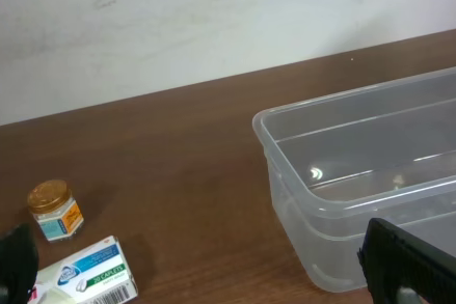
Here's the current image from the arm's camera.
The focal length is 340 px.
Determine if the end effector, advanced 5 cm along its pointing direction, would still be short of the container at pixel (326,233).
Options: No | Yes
Yes
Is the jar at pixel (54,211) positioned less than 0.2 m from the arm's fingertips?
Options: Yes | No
No
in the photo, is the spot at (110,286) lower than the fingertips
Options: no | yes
yes
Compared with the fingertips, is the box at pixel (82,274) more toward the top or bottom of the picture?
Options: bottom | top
bottom
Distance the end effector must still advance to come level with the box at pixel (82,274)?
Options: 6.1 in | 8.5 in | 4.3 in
4.3 in
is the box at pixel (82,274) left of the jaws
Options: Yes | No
Yes
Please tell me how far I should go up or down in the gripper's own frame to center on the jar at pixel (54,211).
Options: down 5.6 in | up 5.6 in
down 5.6 in
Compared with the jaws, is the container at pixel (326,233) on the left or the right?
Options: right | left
right
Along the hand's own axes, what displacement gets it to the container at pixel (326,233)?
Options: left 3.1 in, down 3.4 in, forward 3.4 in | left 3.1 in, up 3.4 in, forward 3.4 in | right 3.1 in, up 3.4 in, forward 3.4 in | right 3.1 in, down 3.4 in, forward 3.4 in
right 3.1 in, down 3.4 in, forward 3.4 in
